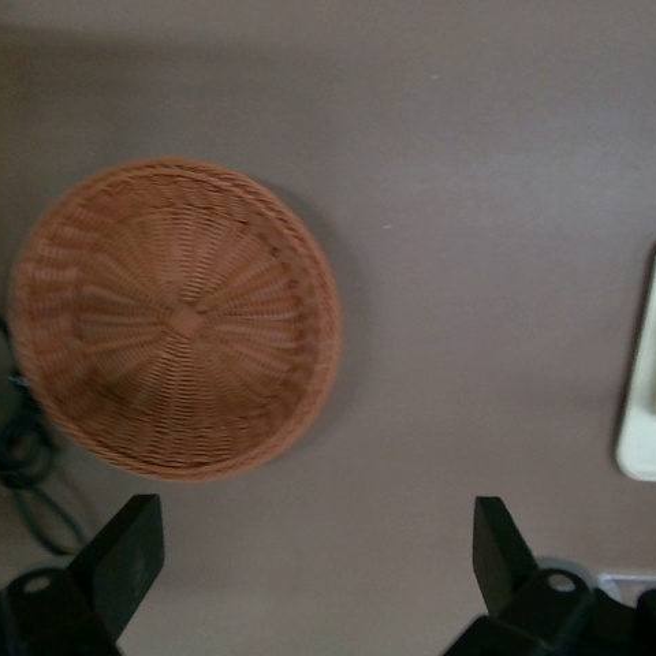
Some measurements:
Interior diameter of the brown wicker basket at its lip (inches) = 11 in
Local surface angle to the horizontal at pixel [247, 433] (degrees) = 51 degrees
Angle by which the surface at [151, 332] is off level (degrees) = 1 degree
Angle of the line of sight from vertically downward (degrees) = 11 degrees
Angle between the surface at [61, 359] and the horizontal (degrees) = 57 degrees
